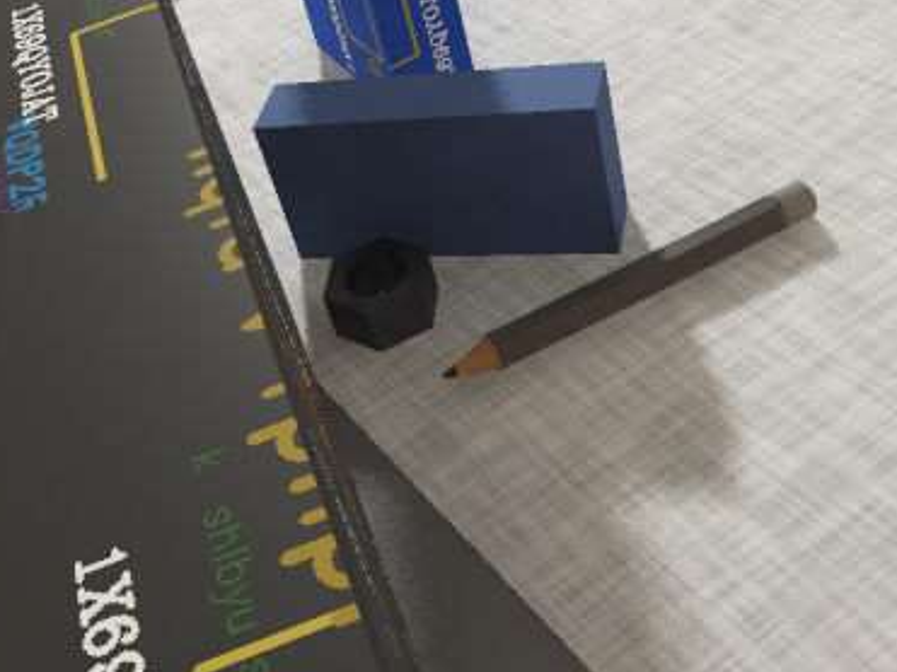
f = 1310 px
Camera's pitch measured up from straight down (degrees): 47 degrees
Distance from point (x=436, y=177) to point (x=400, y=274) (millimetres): 27mm
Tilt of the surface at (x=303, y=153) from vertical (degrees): 0 degrees
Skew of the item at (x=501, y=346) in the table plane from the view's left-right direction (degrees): 26 degrees
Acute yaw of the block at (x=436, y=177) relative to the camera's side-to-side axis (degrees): 12 degrees
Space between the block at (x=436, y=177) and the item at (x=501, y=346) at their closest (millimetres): 12mm
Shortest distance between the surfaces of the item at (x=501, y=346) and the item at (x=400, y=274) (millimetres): 18mm
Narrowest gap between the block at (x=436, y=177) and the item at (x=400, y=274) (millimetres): 7mm
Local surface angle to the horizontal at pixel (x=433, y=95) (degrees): 0 degrees
